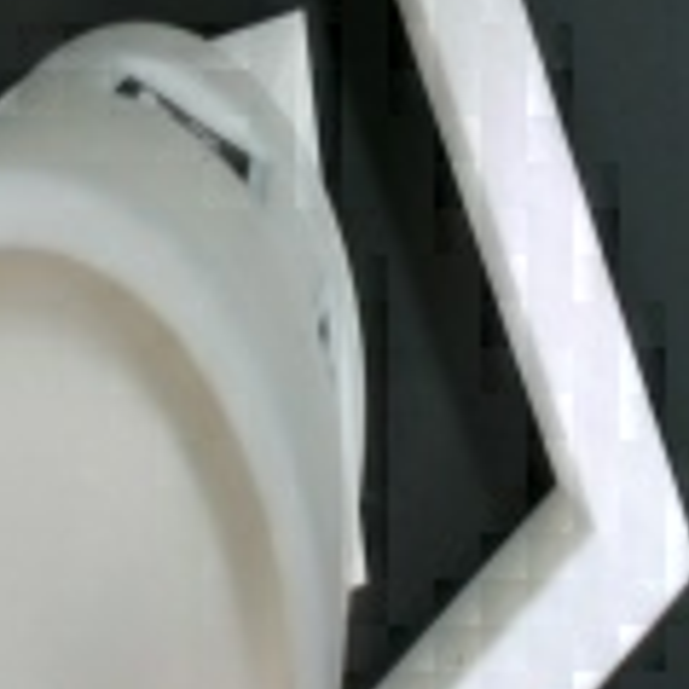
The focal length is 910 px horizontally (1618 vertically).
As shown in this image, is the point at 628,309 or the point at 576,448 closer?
the point at 576,448

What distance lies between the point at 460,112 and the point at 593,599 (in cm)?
7.6

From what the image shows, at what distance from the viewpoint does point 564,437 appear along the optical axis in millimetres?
227

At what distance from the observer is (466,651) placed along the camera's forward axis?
9.26 inches

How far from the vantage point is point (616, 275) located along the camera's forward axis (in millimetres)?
254

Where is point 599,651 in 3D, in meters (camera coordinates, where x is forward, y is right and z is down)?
(0.228, 0.064, 0.043)

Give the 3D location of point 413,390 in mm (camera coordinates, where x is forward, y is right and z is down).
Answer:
(250, 19, 7)

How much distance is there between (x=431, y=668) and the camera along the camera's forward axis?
242mm

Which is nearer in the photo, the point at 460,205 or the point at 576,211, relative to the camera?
the point at 576,211

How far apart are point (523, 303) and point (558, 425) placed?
21 mm

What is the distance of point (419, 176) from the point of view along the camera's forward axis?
247 mm

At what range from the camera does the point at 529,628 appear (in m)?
0.23

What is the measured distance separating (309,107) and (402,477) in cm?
6.2

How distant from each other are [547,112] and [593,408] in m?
0.04

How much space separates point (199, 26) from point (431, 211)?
67 mm

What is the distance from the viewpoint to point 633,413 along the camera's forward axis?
8.86 inches

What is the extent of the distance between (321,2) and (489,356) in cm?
7.0

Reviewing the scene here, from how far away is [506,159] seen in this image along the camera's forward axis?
219 millimetres

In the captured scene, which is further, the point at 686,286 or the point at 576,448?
the point at 686,286

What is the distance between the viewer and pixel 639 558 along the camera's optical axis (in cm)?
22.8

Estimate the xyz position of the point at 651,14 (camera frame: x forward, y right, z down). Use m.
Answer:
(0.251, 0.084, -0.051)
